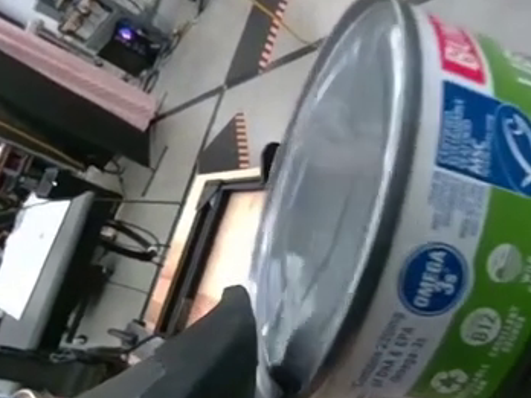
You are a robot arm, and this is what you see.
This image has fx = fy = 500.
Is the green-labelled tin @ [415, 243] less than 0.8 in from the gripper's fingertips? no
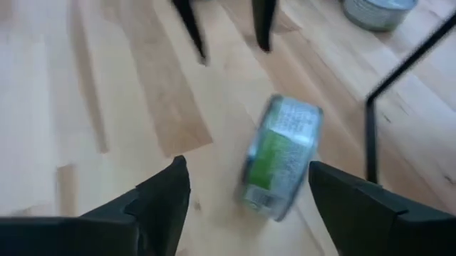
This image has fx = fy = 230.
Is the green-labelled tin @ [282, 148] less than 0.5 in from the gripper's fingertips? no
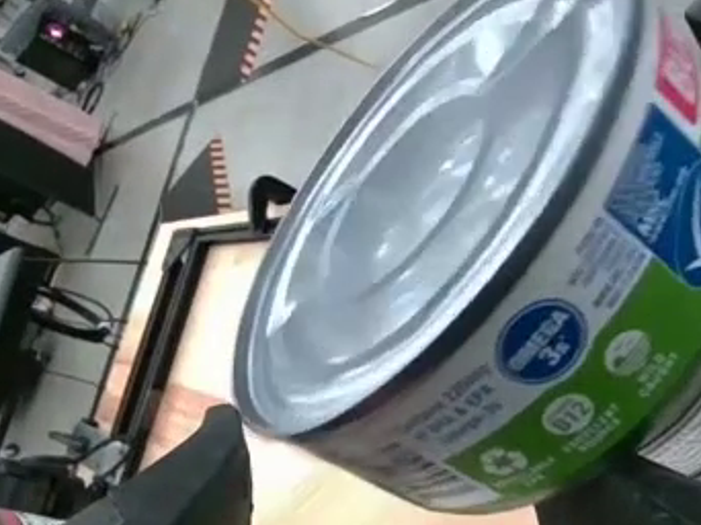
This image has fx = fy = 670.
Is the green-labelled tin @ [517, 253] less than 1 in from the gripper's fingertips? no
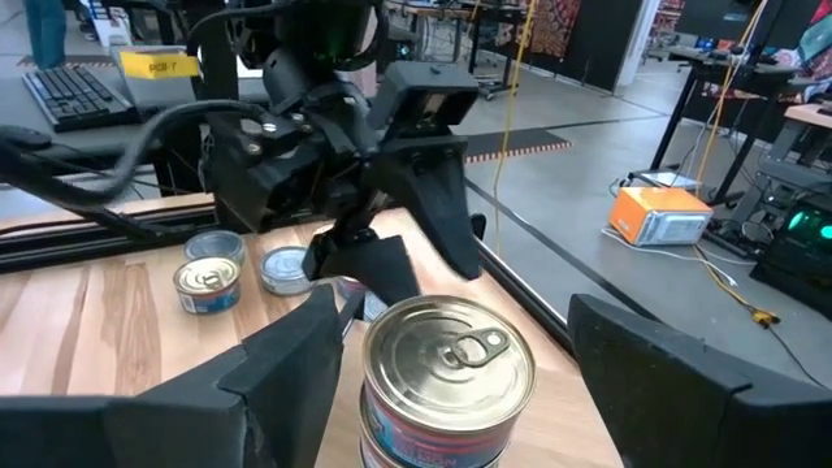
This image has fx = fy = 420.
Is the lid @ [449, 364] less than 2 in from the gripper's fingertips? no
